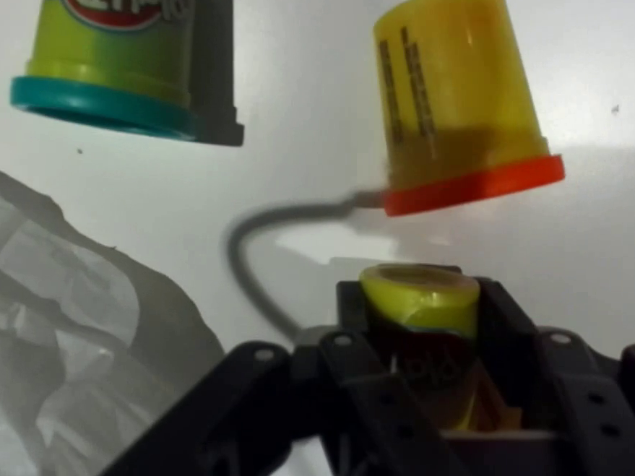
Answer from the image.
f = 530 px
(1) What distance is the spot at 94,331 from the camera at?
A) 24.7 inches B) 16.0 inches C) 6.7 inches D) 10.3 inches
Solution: C
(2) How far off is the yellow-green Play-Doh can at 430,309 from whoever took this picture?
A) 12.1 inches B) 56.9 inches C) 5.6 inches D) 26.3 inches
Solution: C
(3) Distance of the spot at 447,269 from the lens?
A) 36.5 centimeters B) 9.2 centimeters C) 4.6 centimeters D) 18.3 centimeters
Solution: D
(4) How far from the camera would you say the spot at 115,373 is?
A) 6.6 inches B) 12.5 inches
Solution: A
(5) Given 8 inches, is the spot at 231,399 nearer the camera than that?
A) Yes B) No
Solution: A
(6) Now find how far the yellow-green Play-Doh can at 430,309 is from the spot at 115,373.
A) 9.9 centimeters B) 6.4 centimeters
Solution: A
